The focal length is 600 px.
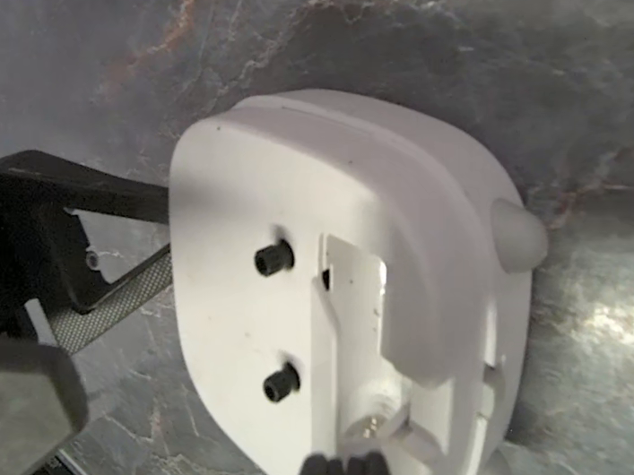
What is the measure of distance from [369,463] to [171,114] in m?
0.16

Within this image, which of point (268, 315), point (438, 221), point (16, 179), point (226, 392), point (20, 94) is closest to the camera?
point (438, 221)

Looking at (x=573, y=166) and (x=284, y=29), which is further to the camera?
(x=284, y=29)

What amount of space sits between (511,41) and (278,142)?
0.05 m

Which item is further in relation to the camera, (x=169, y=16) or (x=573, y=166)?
(x=169, y=16)

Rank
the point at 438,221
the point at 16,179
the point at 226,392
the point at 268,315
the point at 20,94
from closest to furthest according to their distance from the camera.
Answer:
the point at 438,221
the point at 268,315
the point at 226,392
the point at 16,179
the point at 20,94

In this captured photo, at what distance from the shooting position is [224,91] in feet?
0.65

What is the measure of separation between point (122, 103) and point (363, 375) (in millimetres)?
170

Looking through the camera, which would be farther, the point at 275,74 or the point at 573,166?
the point at 275,74

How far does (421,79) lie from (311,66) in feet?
0.12

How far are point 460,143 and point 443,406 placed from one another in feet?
0.17

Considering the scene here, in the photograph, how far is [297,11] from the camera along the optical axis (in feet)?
0.54

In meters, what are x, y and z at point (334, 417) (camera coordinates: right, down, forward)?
(0.004, 0.035, 0.134)

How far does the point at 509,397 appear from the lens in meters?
0.14

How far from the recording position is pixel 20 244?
7.94 inches

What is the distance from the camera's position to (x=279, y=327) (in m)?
0.14

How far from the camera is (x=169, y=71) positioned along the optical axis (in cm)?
21.6

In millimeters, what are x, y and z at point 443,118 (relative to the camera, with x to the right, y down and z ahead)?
(30, -27, 141)

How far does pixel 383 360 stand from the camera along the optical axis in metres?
0.12

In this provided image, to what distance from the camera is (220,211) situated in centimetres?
14.6

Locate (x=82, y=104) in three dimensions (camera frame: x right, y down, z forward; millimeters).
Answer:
(-107, -58, 274)

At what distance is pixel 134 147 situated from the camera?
0.823 ft

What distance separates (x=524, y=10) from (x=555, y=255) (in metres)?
0.05
